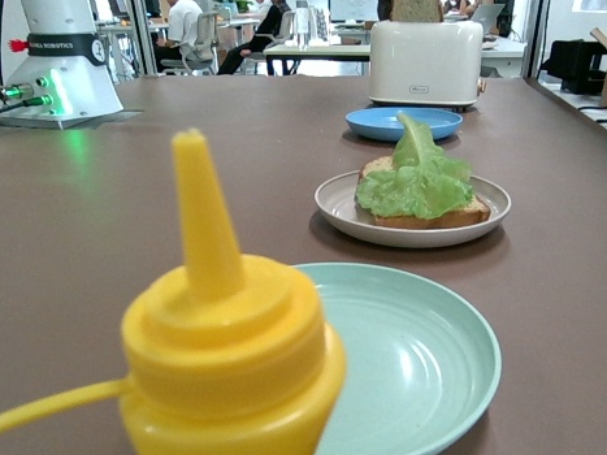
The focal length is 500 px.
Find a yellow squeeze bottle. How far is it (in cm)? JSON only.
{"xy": [237, 358], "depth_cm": 8.1}
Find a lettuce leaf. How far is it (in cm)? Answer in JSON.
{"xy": [428, 182], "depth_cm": 48.7}
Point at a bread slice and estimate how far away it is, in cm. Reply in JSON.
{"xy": [473, 213], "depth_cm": 48.5}
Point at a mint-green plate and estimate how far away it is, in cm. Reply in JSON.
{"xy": [424, 356], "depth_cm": 31.2}
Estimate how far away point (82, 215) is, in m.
0.538
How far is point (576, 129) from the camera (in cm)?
89.9
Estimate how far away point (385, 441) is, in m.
0.249
